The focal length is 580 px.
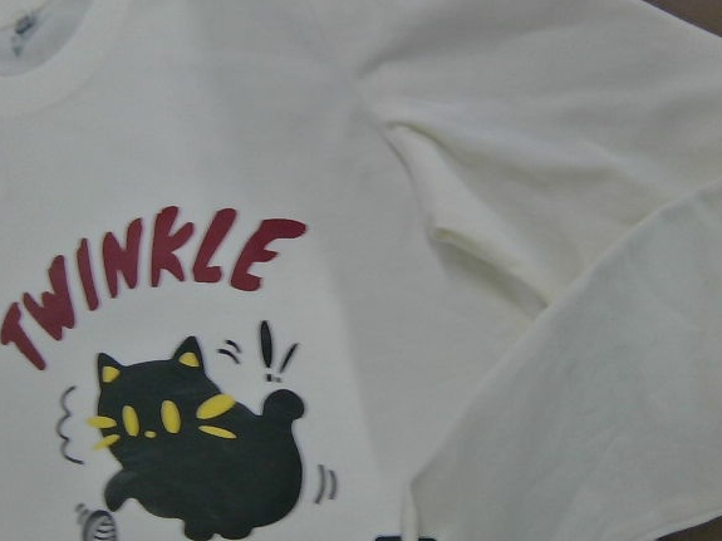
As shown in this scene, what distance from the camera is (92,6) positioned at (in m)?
0.363

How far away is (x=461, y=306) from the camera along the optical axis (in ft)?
0.987

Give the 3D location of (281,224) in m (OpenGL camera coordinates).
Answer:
(-0.045, 0.027, -0.332)

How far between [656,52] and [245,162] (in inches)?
8.66

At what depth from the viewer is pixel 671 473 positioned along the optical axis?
0.272 m

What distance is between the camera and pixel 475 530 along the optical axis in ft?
0.681

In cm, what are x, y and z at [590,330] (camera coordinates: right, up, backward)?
(10.2, -2.7, -25.9)

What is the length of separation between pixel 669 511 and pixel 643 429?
4.2cm

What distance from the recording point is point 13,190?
39.1 centimetres

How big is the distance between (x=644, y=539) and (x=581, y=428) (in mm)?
67

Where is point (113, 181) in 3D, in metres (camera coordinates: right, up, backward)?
(-0.157, 0.057, -0.366)

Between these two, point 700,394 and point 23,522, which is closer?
point 700,394

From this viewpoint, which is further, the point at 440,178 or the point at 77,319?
the point at 77,319

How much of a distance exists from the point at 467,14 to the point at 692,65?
109 millimetres

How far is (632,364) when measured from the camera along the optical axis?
267 millimetres

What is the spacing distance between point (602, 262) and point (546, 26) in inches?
4.70

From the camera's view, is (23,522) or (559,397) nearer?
(559,397)

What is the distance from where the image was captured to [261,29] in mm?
329

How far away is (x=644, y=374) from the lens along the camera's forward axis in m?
0.268

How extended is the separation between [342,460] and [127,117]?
0.806 ft

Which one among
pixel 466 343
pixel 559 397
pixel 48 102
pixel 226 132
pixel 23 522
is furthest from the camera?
pixel 23 522

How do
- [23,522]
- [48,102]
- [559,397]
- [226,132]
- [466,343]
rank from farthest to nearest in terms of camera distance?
1. [23,522]
2. [48,102]
3. [226,132]
4. [466,343]
5. [559,397]

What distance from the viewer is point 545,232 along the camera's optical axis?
0.289 meters
